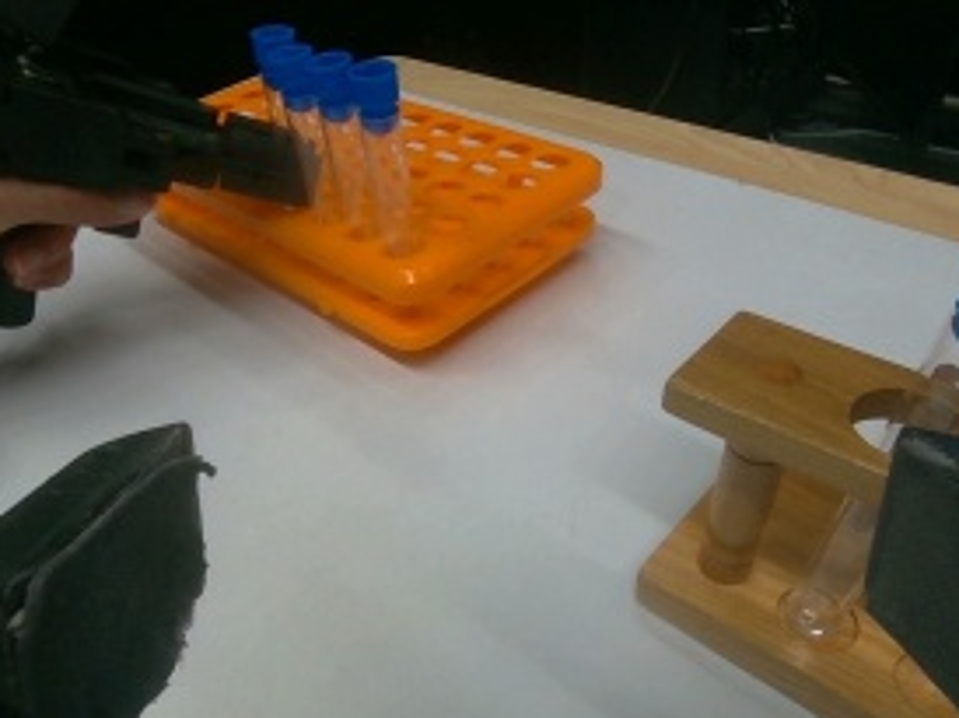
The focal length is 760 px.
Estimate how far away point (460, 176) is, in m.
0.33
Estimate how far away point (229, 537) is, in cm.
25.7
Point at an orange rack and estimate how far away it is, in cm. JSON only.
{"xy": [502, 183], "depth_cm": 32.9}
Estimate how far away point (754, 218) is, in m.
0.38
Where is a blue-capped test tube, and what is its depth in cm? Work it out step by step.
Position in the image: (372, 75)
Edges: (372, 60), (396, 254)
Size in pixels = √((396 - 372)² + (254 - 60)²) = 195 px
Actual size ≈ 6.7 cm
Depth = focal length × actual size / size in pixels = 760 × 6.7 / 195 = 26.1 cm
